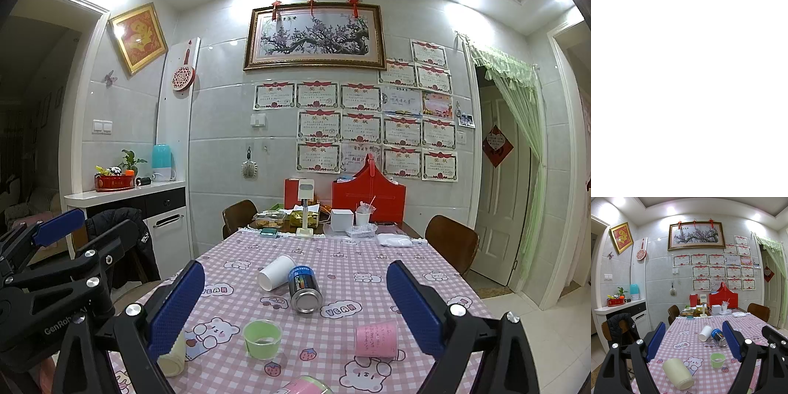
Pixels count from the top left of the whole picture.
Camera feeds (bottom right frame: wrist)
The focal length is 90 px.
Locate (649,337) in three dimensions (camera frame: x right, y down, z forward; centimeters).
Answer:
(-4.2, 4.2, 8.4)

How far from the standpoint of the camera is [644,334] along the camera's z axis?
1.328 m

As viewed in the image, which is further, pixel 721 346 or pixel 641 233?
pixel 641 233

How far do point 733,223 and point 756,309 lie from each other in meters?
1.604

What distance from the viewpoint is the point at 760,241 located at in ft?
3.905

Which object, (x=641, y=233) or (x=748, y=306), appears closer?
(x=748, y=306)

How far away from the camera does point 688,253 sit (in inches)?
54.97

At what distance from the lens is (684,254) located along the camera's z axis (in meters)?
1.403

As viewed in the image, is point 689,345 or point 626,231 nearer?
point 689,345

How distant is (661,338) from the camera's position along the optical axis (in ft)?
0.325

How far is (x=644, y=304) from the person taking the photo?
1.469m

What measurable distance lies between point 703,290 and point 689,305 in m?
0.323

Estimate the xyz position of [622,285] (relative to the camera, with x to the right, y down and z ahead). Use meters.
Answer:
(-1.135, -0.173, 1.278)

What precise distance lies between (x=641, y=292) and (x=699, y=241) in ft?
4.286

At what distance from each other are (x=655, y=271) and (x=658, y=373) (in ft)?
4.880

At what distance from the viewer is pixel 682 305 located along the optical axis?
58.13 inches

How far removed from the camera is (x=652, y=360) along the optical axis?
0.323 meters
